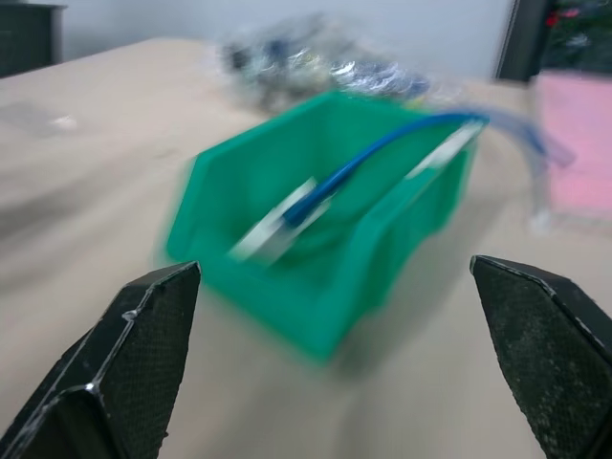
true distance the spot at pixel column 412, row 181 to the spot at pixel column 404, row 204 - 2 centimetres
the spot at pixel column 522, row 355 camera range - 8 centimetres
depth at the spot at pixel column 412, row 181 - 19 centimetres
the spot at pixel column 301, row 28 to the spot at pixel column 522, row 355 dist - 46 centimetres
